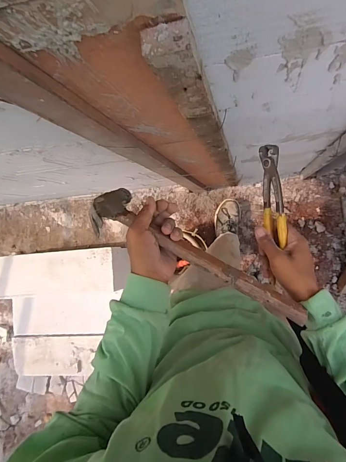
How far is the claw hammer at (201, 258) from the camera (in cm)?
42.6
